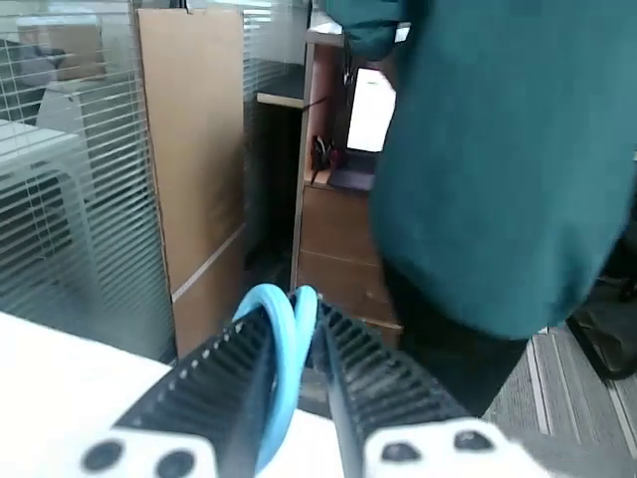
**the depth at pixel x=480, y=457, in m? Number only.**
0.074

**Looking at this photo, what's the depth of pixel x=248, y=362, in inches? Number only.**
4.0

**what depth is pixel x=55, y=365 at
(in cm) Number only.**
39.3

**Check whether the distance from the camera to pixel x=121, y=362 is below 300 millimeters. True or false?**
false

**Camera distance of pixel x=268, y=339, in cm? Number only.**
11.2

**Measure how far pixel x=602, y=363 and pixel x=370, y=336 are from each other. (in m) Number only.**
1.769

